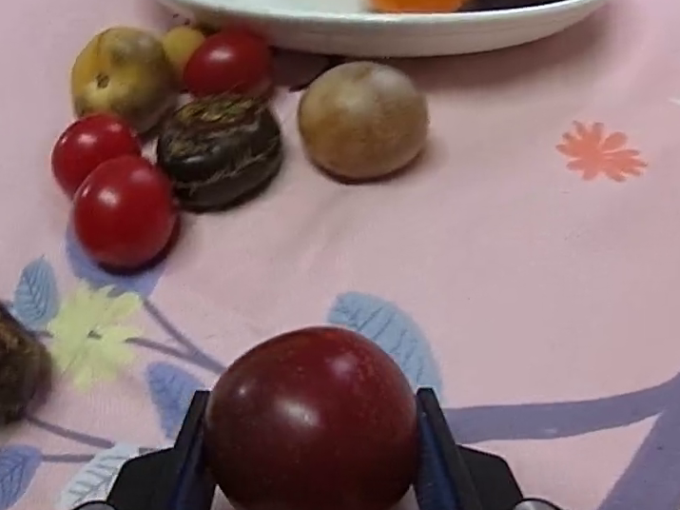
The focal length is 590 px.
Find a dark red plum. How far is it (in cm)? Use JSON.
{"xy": [311, 433], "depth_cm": 9.4}
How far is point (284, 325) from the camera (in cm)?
15.5
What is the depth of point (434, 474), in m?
0.095
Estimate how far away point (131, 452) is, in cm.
13.4
